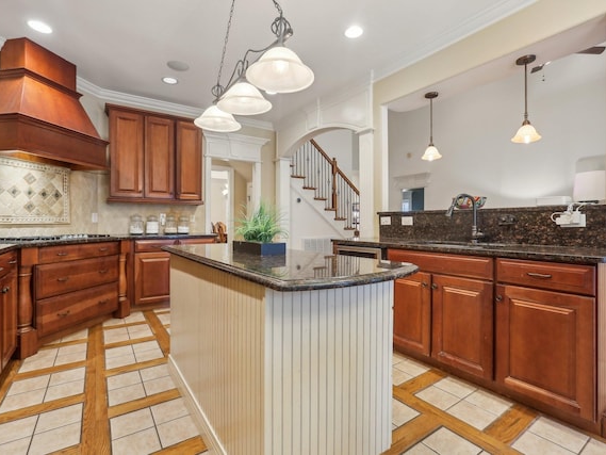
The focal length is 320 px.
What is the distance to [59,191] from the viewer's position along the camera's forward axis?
3.52m

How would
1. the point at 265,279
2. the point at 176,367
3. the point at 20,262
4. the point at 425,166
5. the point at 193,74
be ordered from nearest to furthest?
1. the point at 265,279
2. the point at 176,367
3. the point at 20,262
4. the point at 193,74
5. the point at 425,166

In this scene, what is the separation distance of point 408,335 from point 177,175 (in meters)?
3.43

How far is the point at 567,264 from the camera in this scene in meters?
1.70

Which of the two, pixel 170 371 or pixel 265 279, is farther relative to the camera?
pixel 170 371

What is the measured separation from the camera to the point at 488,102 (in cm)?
597

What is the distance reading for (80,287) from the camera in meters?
3.03

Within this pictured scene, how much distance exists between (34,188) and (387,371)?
3.81m

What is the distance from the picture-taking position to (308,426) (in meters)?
1.17

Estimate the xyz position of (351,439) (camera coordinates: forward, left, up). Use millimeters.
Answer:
(1291, -197, -854)

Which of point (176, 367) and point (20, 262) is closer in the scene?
point (176, 367)

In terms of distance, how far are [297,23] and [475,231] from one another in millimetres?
2280

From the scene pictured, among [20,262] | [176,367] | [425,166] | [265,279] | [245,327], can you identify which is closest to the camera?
[265,279]

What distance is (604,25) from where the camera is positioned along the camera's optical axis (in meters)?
2.13

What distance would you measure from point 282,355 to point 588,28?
2.88 metres

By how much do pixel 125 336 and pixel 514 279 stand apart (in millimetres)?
3251

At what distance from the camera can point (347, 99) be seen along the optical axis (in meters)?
3.94

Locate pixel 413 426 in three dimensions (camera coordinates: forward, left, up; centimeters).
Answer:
(174, -60, -107)

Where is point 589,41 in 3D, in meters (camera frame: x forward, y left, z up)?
(2.35, -2.07, 1.34)

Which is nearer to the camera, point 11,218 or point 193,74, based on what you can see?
point 11,218

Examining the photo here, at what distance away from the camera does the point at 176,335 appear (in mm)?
2191

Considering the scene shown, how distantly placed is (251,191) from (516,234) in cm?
405

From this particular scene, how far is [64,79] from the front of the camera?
3217mm
